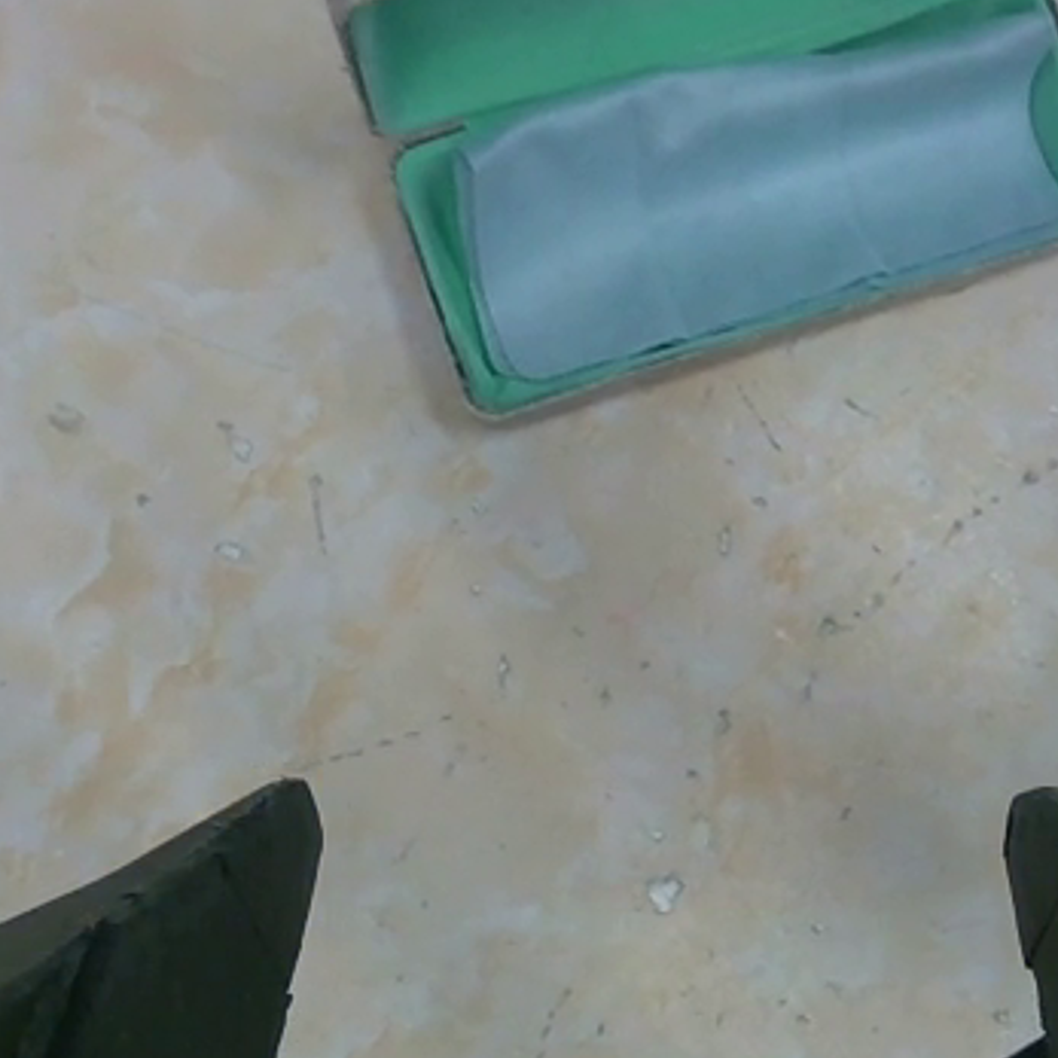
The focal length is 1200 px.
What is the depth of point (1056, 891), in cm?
13.1
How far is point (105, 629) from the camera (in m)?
0.27
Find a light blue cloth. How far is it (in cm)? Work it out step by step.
Pixel: (663, 208)
Edges: (474, 263), (1030, 111)
Apparent span = sqrt((1030 - 474)^2 + (263 - 111)^2) = 576 px
Physical span: about 13.9 cm
Distance = focal length * physical span / apparent span = 1200 * 13.9 / 576 = 29.0 cm
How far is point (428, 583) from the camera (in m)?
0.28
